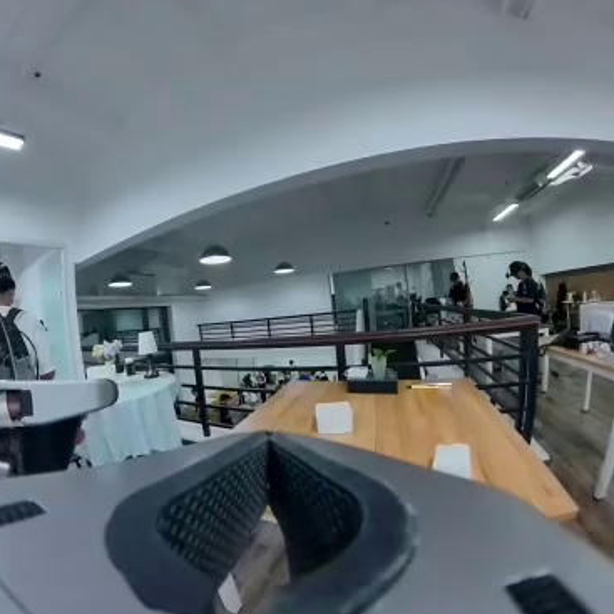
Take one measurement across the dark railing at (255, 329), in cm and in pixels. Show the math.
Physical size ~ 468.8 cm
Edge pixels: (200, 335), (355, 320)
Size in pixels = sqrt((355 - 200)**2 + (335 - 320)**2) = 156 px
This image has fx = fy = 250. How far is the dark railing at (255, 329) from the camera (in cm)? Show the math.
Depth = focal length * physical size / size in pixels = 250 * 468.8 / 156 = 751.3 cm
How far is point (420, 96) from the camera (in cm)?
131.7
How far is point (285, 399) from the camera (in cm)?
125.4
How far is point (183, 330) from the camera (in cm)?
737.8
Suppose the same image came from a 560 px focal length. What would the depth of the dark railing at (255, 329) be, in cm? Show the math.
Depth = focal length * physical size / size in pixels = 560 * 468.8 / 156 = 1682.9 cm
